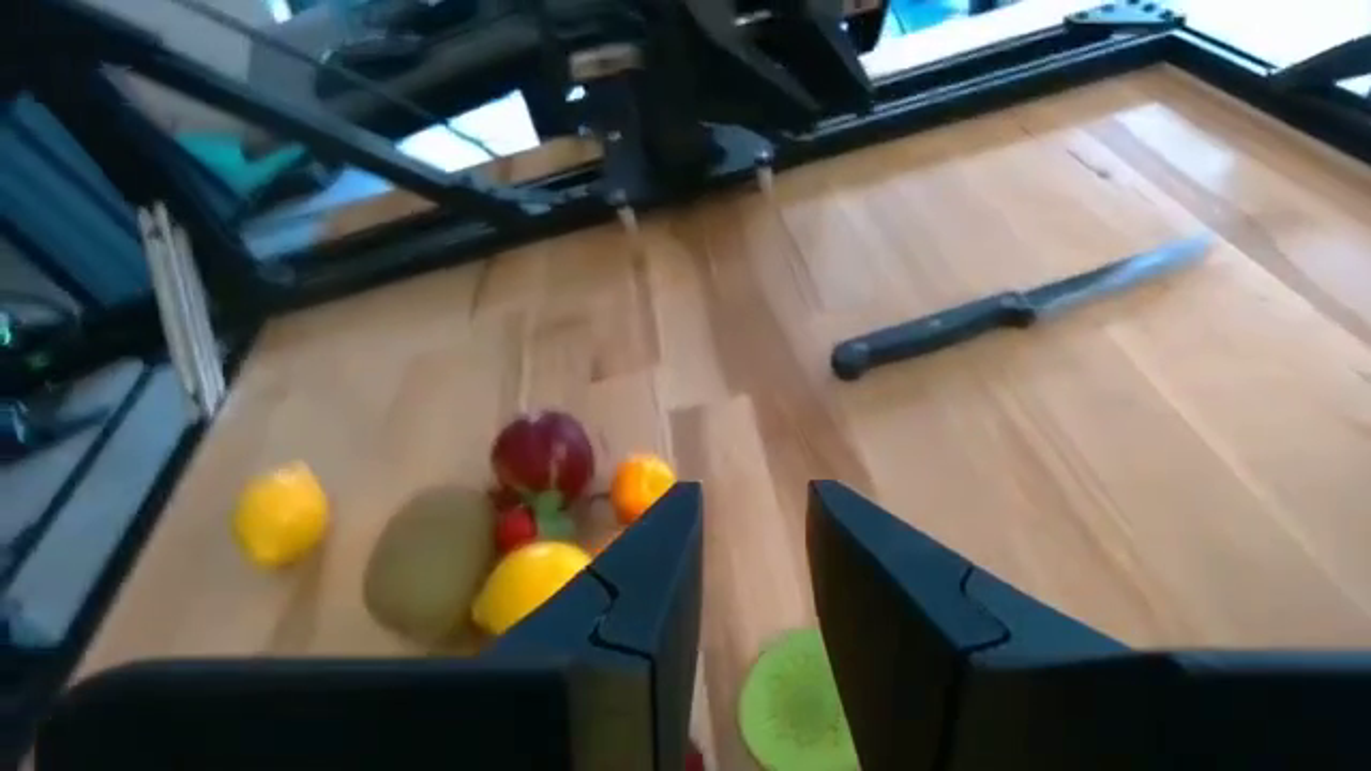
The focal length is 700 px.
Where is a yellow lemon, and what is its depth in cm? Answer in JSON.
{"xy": [283, 504], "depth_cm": 34.5}
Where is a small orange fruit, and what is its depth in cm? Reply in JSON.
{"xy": [645, 478], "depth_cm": 31.4}
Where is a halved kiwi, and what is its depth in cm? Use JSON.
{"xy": [793, 720], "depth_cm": 21.7}
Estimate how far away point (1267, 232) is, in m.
0.363
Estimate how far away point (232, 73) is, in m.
0.452
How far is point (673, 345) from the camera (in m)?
0.413
